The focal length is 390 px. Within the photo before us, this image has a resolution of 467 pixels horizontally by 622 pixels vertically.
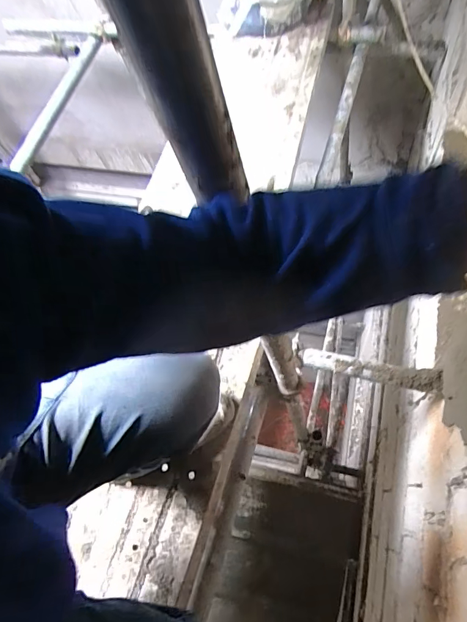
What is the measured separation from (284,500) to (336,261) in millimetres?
1872

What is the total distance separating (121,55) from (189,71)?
2.034 m

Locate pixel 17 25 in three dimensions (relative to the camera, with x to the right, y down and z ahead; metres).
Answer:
(-0.926, -1.262, 1.999)

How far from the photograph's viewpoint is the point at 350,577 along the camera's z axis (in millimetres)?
1780

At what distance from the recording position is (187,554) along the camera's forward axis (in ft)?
2.405

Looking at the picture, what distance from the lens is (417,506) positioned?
93.2 centimetres

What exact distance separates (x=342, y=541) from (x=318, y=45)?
2.054m

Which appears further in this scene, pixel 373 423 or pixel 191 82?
pixel 373 423

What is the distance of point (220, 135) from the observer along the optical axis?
281 millimetres

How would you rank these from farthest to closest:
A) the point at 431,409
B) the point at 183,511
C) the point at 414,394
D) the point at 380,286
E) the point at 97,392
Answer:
1. the point at 414,394
2. the point at 431,409
3. the point at 183,511
4. the point at 97,392
5. the point at 380,286

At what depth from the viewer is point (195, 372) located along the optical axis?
0.456 meters

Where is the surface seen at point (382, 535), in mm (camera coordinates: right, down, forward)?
(545, 818, 1306)

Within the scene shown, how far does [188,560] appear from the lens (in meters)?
0.729

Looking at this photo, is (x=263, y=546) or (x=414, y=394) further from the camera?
(x=263, y=546)

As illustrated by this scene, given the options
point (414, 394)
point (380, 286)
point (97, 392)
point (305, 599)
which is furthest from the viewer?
point (305, 599)

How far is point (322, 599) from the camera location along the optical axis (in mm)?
1625

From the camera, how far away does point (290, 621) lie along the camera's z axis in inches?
63.82

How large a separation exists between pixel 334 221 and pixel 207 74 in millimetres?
114

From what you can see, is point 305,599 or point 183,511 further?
point 305,599

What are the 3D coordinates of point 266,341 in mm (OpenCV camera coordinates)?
(58, 52, 628)

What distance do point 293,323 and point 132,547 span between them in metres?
0.704

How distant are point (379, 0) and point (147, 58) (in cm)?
225.6

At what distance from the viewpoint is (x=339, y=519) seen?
1.735 metres
